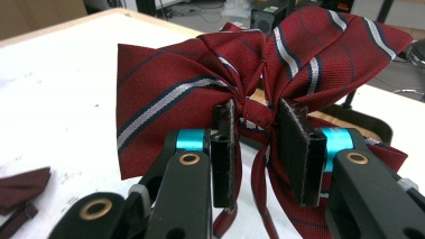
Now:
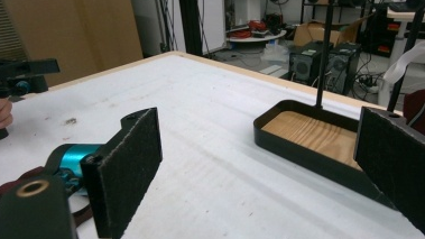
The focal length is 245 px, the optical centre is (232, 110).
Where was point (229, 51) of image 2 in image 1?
[186, 4]
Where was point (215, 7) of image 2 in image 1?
out of view
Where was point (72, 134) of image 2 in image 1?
out of view
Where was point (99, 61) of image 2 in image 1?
[29, 14]
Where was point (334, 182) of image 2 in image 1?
hidden
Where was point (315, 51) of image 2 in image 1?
[277, 8]
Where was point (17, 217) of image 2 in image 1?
on the gripper
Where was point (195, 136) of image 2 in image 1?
hidden
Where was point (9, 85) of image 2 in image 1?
out of view
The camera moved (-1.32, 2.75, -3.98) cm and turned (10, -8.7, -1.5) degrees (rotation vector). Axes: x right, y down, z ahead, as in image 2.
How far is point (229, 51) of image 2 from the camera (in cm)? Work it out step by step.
Match in image 1: (186, 4)
Lens distortion: small
Corrected for the turn = (186, 4) rotated by (-10, 8.7, 1.5) degrees = (227, 52)
Disparity in x = 227 − 229 = -2 px, too small to triangulate
Estimated depth ≈ 281.2 cm
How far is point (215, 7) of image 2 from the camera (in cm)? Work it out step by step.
Match in image 1: out of view, so can't triangulate
Estimated depth ≈ 229.9 cm
